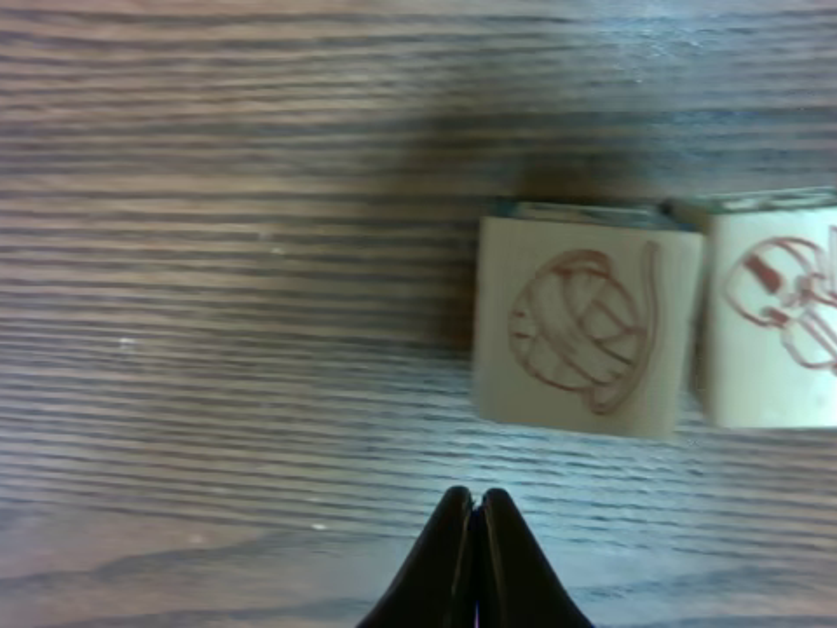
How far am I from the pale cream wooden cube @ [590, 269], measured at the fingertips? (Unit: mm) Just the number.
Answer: 48
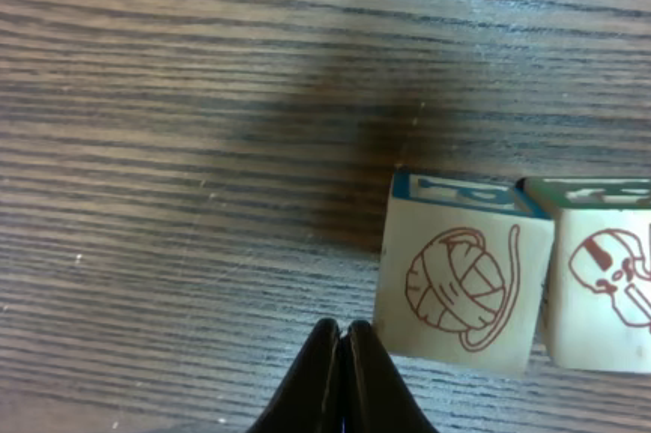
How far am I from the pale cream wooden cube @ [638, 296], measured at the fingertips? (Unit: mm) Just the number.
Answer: 54
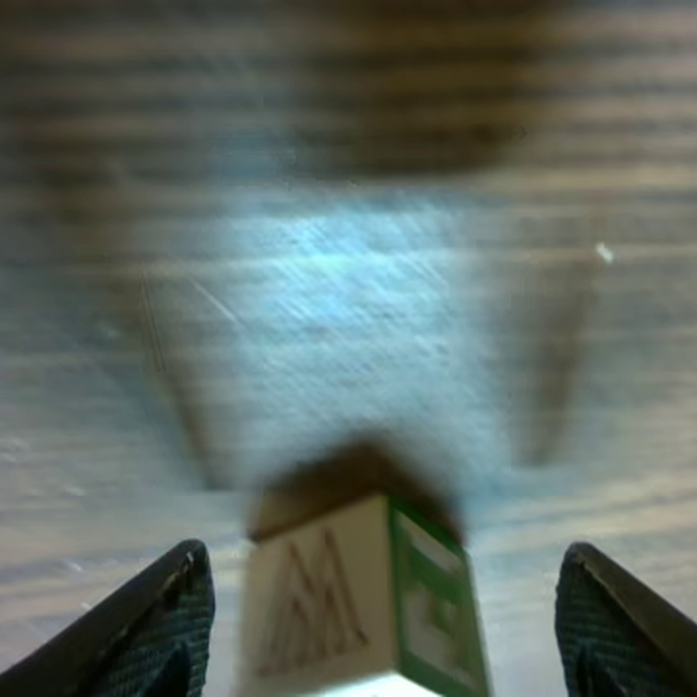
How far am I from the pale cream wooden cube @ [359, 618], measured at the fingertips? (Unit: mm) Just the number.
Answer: 7
